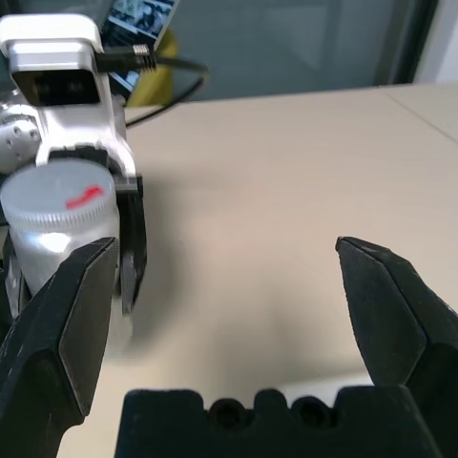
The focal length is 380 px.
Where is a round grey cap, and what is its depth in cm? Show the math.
Position in the image: (65, 195)
Opposite edges: (0, 195), (114, 195)
Apparent size = 114 - 0 = 114 px
Physical size ~ 5.5 cm
Depth = focal length * physical size / apparent size = 380 * 5.5 / 114 = 18.3 cm
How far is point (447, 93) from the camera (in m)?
0.715
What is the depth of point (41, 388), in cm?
7.8
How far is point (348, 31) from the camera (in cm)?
129.8
